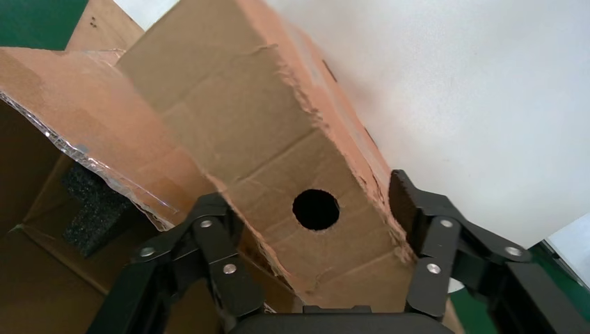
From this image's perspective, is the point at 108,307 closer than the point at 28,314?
Yes

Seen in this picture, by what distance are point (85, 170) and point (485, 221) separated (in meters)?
0.468

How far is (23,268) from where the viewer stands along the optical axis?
0.348 m

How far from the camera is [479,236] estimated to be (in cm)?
10.9

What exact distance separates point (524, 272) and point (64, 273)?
1.517ft

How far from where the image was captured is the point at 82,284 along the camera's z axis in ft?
1.240

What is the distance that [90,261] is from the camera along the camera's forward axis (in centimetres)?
39.5

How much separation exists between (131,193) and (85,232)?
263 millimetres

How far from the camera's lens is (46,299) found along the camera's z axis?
13.61 inches

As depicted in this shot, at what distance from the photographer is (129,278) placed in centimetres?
9.1

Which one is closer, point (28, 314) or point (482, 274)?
point (482, 274)

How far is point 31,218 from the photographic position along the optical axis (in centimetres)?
37.7

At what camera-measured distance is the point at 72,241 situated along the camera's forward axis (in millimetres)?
375

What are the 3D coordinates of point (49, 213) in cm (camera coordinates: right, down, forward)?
(-32.2, 5.7, 39.2)

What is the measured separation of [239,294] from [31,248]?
419mm

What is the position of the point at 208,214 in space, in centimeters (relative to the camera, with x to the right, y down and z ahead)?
(-3.5, 1.8, 12.3)
